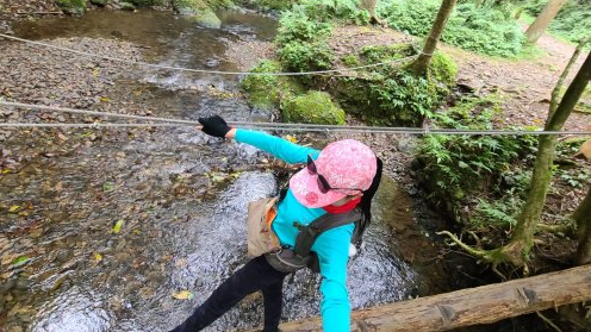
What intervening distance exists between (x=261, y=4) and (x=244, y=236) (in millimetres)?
17953

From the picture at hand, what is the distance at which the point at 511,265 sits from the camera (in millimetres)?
4325

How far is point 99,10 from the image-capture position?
11.9 metres

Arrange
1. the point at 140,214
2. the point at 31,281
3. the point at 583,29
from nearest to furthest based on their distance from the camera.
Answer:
1. the point at 31,281
2. the point at 140,214
3. the point at 583,29

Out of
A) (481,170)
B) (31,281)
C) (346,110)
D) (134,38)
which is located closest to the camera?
(31,281)

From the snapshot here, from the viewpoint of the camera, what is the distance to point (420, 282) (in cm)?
487

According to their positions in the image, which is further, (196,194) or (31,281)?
(196,194)

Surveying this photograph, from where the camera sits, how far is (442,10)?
7105 mm

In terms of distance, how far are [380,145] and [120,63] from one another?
6326 millimetres

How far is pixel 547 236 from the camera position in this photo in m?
4.56

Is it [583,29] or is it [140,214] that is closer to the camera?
[140,214]

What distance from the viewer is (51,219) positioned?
14.1 feet

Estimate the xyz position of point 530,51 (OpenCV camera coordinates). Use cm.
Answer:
(782, -380, 1194)

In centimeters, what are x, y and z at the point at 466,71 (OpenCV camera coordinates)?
(439, -241, 921)

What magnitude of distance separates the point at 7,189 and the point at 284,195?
4037 millimetres

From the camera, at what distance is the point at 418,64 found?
7838 mm

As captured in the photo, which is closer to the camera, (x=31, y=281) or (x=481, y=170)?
(x=31, y=281)

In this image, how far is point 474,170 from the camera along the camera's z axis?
5.74 m

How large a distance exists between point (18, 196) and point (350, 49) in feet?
25.4

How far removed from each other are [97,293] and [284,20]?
928cm

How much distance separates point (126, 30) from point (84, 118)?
6205 millimetres

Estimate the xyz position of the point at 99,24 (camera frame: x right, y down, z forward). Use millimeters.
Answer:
(-5930, -4282, 10828)

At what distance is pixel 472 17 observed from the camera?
12.7 m
